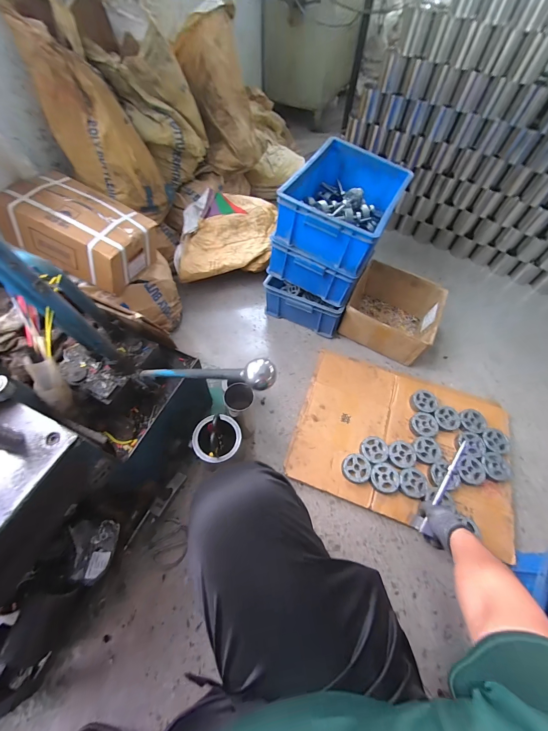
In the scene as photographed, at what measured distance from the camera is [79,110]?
2.856 feet

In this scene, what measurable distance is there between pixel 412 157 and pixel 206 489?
4.981 feet

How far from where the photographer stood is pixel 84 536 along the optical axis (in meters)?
0.661

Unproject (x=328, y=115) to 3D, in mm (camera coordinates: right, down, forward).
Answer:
(379, -1724, 2050)

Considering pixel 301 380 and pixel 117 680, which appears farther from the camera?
pixel 301 380

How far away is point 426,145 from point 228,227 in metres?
0.868

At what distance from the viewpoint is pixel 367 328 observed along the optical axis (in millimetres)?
1021

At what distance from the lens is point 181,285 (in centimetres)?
121.6

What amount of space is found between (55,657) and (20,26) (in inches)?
58.25

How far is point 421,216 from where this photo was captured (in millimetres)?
1416

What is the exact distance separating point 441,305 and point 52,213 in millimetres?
1264

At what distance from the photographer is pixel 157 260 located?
1.044m

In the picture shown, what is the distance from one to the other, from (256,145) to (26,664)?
1.764 m

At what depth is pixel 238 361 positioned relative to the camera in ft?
3.454

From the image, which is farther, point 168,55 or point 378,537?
point 168,55

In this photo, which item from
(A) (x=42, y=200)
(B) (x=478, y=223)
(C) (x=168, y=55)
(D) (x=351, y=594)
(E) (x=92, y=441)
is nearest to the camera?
(D) (x=351, y=594)

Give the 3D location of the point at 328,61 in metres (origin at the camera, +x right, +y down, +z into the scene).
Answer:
(0.366, -2.024, 1.982)

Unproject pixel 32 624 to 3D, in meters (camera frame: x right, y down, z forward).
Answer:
(-0.499, 0.536, 0.616)

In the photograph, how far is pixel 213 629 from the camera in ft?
1.189

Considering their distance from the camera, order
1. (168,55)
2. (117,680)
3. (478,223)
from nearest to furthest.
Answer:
(117,680) < (168,55) < (478,223)

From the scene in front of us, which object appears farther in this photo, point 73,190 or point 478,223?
point 478,223

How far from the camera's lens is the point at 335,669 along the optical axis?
0.325 meters

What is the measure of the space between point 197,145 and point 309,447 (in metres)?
1.216
